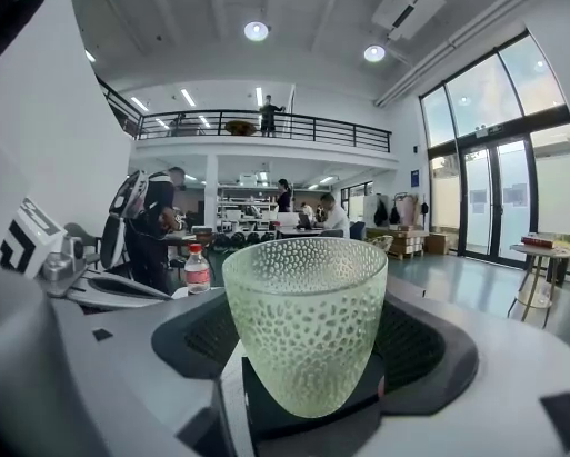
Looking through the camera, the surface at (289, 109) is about 4.0m away.
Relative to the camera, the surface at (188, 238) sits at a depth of 1.8m.
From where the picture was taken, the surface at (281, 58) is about 3.2m away.
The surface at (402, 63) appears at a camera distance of 2.6m.
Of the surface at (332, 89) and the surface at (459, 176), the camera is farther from the surface at (332, 89).
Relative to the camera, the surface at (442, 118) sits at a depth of 2.5m.
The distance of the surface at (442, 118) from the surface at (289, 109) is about 4.1m.
